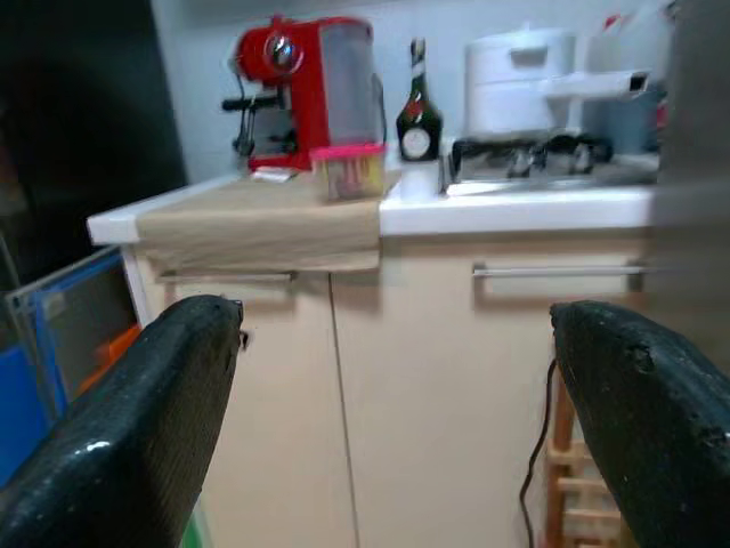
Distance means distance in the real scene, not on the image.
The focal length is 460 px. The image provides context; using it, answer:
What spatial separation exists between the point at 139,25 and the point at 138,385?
113.2cm

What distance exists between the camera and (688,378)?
65mm

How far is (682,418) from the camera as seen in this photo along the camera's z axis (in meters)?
0.062

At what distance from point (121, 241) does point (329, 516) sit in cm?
54.5

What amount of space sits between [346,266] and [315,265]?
4.1cm

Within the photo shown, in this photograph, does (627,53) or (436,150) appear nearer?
(627,53)

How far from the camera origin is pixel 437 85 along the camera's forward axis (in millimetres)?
1024

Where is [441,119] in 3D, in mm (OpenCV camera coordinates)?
(165, -312, 964)

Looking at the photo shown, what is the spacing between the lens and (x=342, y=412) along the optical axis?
2.266ft

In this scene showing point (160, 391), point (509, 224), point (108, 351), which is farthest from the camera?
point (108, 351)

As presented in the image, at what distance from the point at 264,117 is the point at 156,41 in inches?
10.98

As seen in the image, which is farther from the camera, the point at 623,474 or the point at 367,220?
the point at 367,220

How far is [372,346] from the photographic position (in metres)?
0.644

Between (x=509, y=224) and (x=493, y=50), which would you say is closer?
(x=509, y=224)

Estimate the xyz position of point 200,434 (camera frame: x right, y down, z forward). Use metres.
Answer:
(-0.027, 0.028, 0.078)

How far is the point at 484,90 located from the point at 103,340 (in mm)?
747

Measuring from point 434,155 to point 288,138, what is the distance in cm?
34.1

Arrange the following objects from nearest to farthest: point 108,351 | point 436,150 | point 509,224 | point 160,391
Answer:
point 160,391 → point 509,224 → point 108,351 → point 436,150

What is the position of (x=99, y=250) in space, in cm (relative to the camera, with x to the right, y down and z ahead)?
(-43.6, -3.0, 76.8)

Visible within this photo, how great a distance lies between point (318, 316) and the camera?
0.644 m

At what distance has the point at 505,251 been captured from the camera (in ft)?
1.845

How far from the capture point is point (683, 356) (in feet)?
0.227

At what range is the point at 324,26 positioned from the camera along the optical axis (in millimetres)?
828
